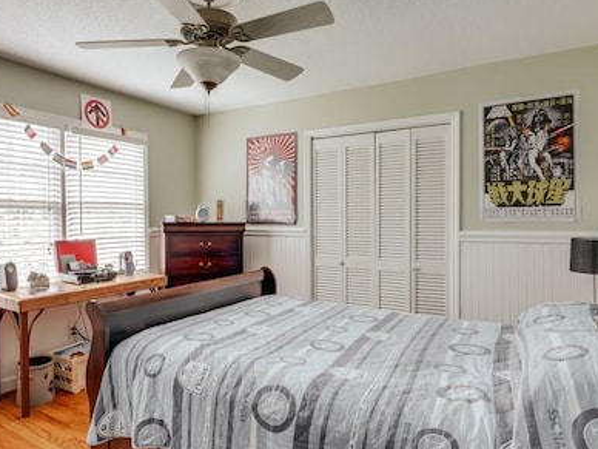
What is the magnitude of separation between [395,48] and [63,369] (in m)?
3.40

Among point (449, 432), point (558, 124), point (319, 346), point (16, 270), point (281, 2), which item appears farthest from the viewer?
point (558, 124)

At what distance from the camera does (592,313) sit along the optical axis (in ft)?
5.96

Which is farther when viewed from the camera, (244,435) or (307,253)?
(307,253)

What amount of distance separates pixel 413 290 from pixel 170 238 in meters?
2.25

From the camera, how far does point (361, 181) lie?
4194 millimetres

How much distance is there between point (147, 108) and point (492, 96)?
311 cm

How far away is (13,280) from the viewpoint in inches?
114

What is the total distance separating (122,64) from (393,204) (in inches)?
101

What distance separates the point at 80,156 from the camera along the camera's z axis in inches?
144

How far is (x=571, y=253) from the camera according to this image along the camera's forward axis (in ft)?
10.4

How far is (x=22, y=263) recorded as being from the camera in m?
3.17

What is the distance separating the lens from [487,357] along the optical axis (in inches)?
75.0

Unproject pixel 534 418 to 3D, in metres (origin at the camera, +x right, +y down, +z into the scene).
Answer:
(0.60, 0.51, 1.19)

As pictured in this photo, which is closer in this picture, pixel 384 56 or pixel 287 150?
pixel 384 56

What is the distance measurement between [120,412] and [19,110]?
2533 mm

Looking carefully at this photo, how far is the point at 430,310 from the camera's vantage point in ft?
12.8

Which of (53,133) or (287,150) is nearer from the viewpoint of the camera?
(53,133)

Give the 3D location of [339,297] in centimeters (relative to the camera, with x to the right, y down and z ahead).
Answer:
(37, 71, 429)

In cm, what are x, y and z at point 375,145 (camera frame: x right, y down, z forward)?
(67, -70, 413)

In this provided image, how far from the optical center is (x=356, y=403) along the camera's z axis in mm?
1423

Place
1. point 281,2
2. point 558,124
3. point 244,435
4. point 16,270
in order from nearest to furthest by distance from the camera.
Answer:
point 244,435
point 281,2
point 16,270
point 558,124

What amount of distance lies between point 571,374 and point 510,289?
2560 millimetres
